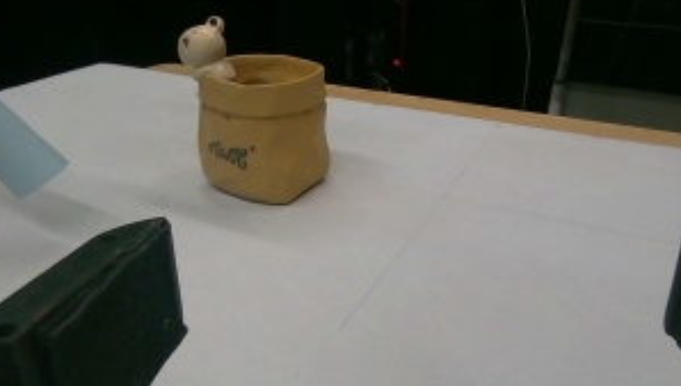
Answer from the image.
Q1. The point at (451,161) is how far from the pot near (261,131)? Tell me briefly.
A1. Best guess: 146 millimeters.

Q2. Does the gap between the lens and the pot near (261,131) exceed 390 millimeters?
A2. No.

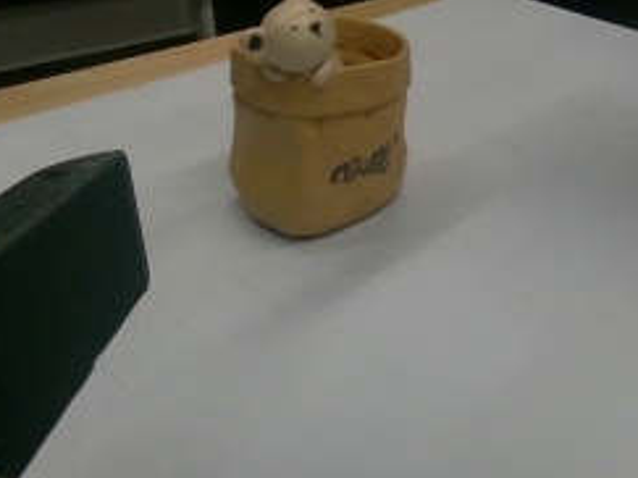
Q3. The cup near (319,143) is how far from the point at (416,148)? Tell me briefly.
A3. Best guess: 111 millimeters.

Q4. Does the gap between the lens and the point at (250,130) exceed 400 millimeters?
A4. No.

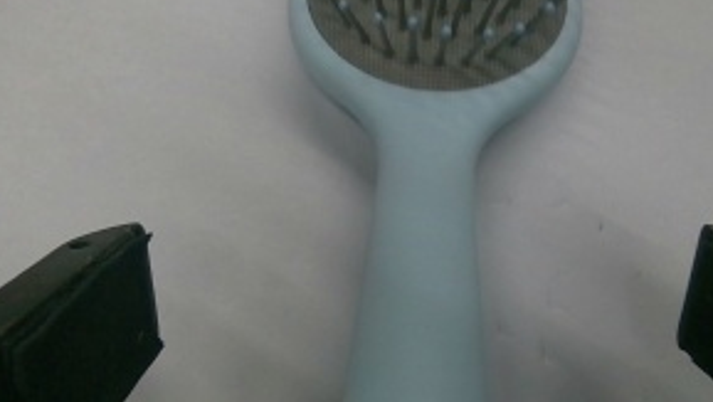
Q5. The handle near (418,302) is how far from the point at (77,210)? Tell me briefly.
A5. Best guess: 85 millimeters.

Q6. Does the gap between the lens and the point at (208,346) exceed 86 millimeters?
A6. Yes.

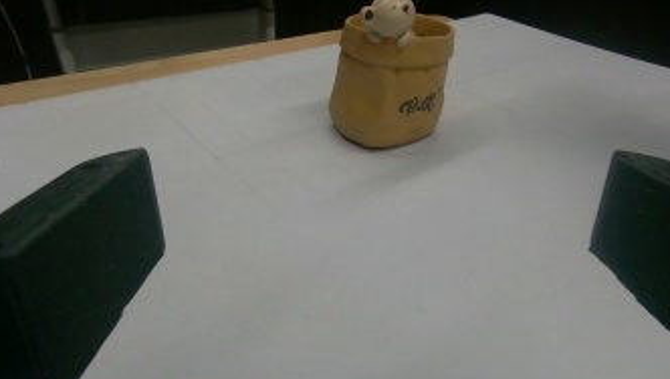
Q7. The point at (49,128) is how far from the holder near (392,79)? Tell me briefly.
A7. Best guess: 237 millimeters.

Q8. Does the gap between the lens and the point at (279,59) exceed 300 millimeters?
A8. Yes.

